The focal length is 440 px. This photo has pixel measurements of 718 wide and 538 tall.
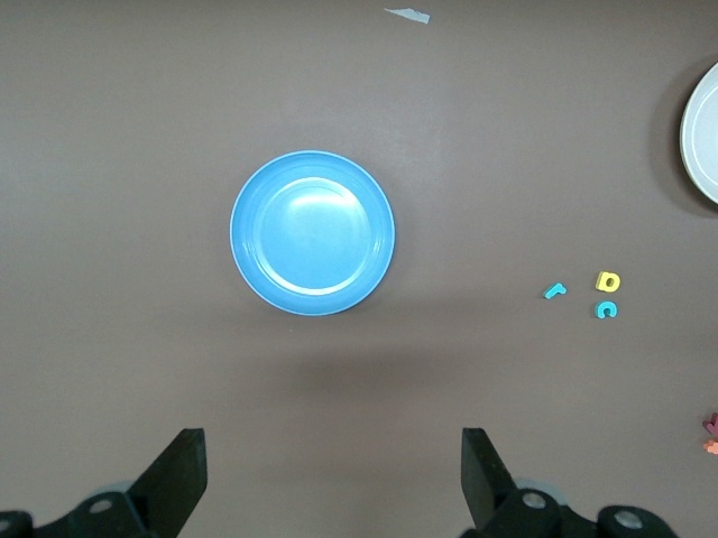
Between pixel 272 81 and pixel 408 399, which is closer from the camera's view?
pixel 272 81

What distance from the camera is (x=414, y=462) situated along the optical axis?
0.583 meters

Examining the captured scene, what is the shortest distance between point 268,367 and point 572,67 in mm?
530

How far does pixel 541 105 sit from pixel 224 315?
0.473 meters

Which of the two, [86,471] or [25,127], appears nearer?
[25,127]

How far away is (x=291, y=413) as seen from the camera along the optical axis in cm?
57.5

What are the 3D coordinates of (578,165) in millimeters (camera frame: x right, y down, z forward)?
(267, -135, 535)

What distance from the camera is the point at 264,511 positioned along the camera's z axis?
593 mm

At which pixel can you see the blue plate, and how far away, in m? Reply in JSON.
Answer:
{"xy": [313, 233], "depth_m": 0.540}

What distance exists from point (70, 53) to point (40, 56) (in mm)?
35

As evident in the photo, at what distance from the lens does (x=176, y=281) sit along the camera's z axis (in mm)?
554

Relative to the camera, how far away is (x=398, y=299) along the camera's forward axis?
0.556 m

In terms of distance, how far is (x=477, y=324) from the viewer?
0.560 m

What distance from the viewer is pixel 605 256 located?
0.549 meters

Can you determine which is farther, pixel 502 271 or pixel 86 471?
pixel 86 471

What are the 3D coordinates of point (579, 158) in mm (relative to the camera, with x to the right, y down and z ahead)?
(268, -143, 534)

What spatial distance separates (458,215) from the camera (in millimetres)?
543

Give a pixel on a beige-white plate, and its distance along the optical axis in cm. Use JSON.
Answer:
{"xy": [700, 136], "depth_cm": 52.4}

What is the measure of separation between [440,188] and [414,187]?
32 millimetres
